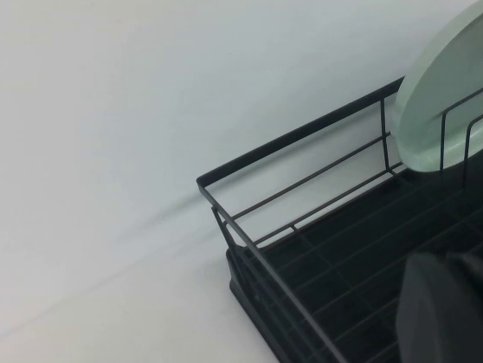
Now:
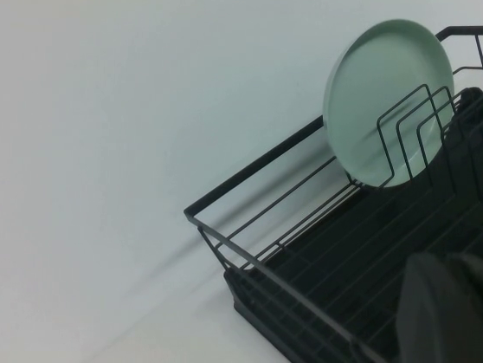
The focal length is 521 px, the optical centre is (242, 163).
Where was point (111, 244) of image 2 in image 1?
[103, 189]
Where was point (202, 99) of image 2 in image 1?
[243, 39]
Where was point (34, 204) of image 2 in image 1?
[19, 133]
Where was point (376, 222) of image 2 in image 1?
[410, 225]
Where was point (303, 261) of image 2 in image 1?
[317, 251]
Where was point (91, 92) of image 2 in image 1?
[111, 7]
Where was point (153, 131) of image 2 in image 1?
[178, 68]
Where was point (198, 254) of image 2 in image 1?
[199, 211]
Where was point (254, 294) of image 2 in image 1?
[258, 284]
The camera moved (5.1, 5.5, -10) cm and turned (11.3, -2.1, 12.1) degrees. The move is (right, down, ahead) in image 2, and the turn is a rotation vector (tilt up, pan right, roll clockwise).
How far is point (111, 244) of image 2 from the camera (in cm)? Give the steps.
In image 1: (103, 189)
Lens distortion: small
Without the rotation = (103, 189) rotated by (-11.3, 2.1, -12.1) degrees = (138, 321)
Shift in y = 321 - 244 = 77 px
Pixels from centre = 321 - 163 = 158 px
Depth = (focal length * move down - pixels from centre * move ahead) / shift = (521 * 5.5 - 158 * (-10)) / 77 = (2865.5 - (-1580)) / 77 = 4445.5 / 77 = 57.7 cm
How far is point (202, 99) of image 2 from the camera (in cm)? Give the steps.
In image 1: (243, 39)
Lens distortion: small
Without the rotation = (243, 39) rotated by (-11.3, 2.1, -12.1) degrees = (247, 144)
Shift in x = 247 - 202 = 45 px
Pixels from centre = 247 - 242 = 5 px
Depth = (focal length * move right - pixels from centre * move ahead) / shift = (521 * 5.1 - 5 * (-10)) / 45 = (2657.1 - (-50)) / 45 = 2707.1 / 45 = 60.2 cm
